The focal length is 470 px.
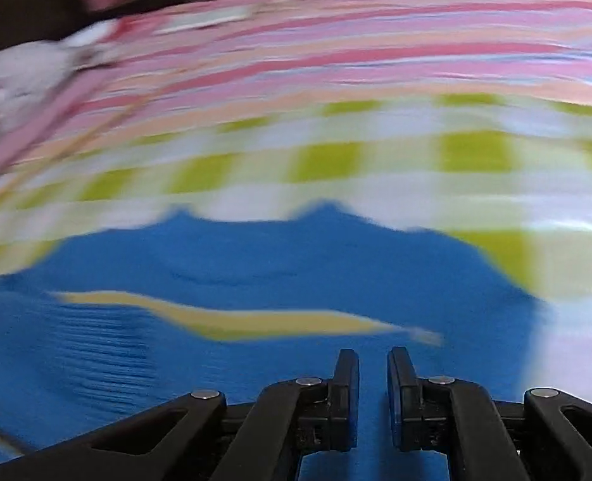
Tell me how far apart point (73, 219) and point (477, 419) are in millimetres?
404

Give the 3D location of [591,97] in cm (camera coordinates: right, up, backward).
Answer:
(27.8, 14.1, -37.4)

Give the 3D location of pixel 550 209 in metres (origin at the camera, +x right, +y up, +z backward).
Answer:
(0.154, 0.019, -0.258)

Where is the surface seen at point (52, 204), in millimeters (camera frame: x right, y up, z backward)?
(-253, 36, -442)

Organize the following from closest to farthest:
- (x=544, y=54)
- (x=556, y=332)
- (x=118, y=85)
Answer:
1. (x=556, y=332)
2. (x=544, y=54)
3. (x=118, y=85)

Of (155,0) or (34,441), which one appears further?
(155,0)

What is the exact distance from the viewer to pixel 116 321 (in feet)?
0.784

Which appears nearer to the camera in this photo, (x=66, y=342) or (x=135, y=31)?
(x=66, y=342)

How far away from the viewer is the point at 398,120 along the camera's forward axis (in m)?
0.387

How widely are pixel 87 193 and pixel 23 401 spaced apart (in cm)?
25.5

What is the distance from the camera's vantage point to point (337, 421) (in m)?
0.088

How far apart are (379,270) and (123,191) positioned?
0.273 m

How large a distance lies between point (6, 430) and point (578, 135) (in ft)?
1.448

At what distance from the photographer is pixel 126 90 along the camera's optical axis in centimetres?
73.3

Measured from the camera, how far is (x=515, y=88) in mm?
403

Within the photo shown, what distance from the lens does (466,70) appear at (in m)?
0.461

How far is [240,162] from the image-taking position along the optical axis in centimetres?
39.6

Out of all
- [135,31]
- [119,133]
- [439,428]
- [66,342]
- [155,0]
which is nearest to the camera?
[439,428]

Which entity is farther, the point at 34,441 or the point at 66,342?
the point at 66,342

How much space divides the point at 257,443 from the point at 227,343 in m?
0.171

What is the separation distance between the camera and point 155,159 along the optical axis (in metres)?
0.457

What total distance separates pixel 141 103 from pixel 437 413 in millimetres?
673

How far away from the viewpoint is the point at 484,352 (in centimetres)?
19.3
